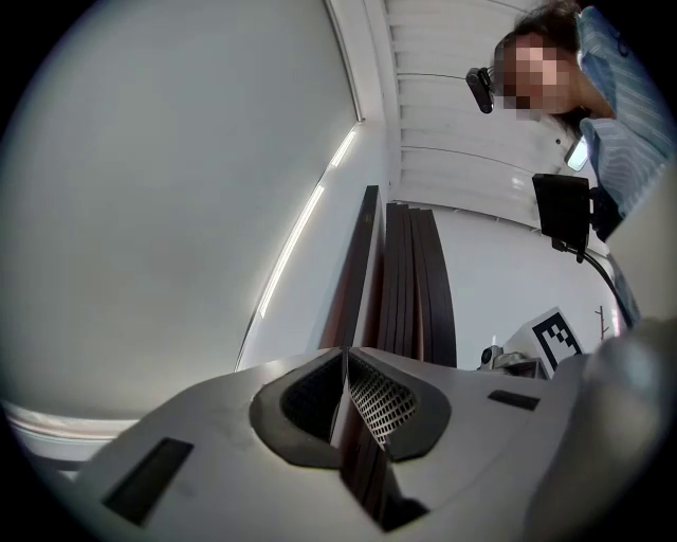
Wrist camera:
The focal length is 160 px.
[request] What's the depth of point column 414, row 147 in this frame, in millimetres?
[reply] 1352
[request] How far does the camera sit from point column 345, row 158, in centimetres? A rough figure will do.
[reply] 86
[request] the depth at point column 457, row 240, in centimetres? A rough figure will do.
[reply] 158
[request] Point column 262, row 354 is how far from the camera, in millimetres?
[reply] 491
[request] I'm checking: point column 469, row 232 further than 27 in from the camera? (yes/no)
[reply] Yes
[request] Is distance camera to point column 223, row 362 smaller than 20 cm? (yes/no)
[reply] No
